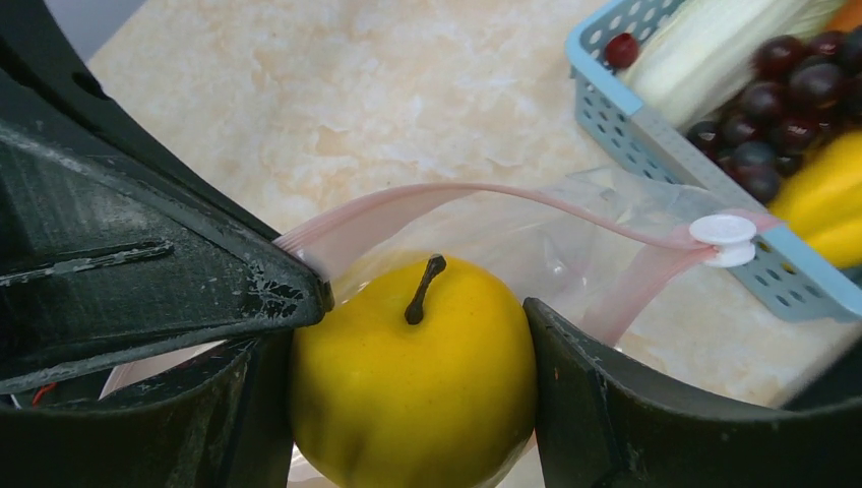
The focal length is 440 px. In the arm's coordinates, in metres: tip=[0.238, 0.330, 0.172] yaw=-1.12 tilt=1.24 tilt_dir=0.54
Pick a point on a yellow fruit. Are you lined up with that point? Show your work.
Yellow fruit: pixel (414, 393)
Spot straight below the gripper: (419, 307)
Offset right in the picture ≈ 0.009 m
Offset up in the picture ≈ -0.029 m
Picture right, in the arm's axes = (cos(yaw), sin(yaw)) = (cos(-1.12), sin(-1.12)) = (0.436, -0.900)
Picture up, in the arm's axes = (-sin(yaw), cos(yaw)) = (0.900, 0.436)
Move = offset right × picture right + offset up × picture up = 0.009 × (0.436, -0.900) + (-0.029) × (0.900, 0.436) = (-0.022, -0.021) m
Goal = tip + move = (0.238, 0.330) + (-0.022, -0.021) = (0.216, 0.309) m
Distance to move = √((-0.022)² + (-0.021)²) = 0.030 m
Lined up (within 0.02 m)? 0.030 ≥ 0.02, so no
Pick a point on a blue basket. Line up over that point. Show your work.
Blue basket: pixel (827, 290)
Spot straight below the gripper: (419, 307)
Offset right in the picture ≈ 0.163 m
Offset up in the picture ≈ 0.016 m
Picture right, in the arm's axes = (cos(yaw), sin(yaw)) = (cos(-1.12), sin(-1.12)) = (0.436, -0.900)
Picture up, in the arm's axes = (-sin(yaw), cos(yaw)) = (0.900, 0.436)
Move = offset right × picture right + offset up × picture up = 0.163 × (0.436, -0.900) + 0.016 × (0.900, 0.436) = (0.085, -0.140) m
Goal = tip + move = (0.238, 0.330) + (0.085, -0.140) = (0.323, 0.190) m
Distance to move = √(0.085² + (-0.140)²) = 0.164 m
Lined up already (within 0.02 m)? 0.164 ≥ 0.02, so no
